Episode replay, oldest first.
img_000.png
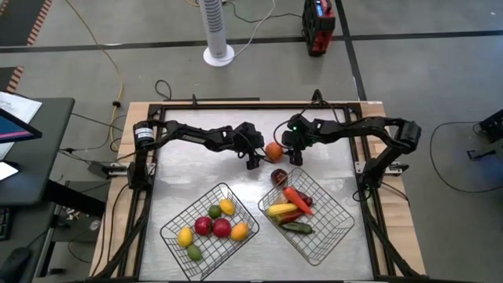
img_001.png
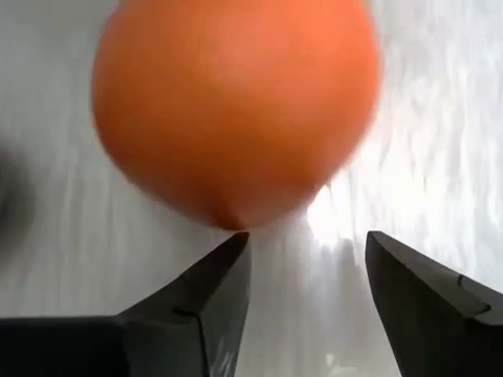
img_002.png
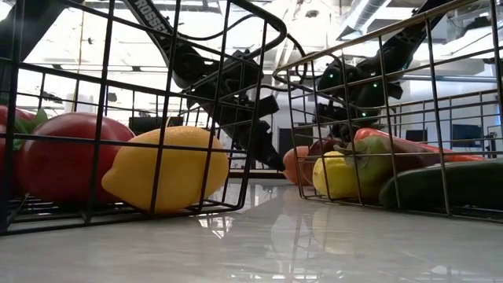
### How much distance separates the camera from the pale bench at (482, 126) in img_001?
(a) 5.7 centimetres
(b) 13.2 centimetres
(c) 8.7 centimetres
b

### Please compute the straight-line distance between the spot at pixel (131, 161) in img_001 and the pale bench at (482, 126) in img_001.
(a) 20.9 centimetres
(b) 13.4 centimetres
b

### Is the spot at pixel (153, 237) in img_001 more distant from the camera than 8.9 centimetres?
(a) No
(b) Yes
b

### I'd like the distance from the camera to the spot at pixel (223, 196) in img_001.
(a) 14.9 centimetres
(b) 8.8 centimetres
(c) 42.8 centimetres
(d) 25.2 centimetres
b

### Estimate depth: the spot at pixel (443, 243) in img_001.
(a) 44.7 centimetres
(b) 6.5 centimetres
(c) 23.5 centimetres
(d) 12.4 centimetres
d

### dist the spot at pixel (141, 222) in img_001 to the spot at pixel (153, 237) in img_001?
0.7 centimetres

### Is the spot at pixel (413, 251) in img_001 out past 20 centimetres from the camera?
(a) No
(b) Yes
a

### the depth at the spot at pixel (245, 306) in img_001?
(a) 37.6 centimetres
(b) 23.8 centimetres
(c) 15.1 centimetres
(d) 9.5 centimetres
d

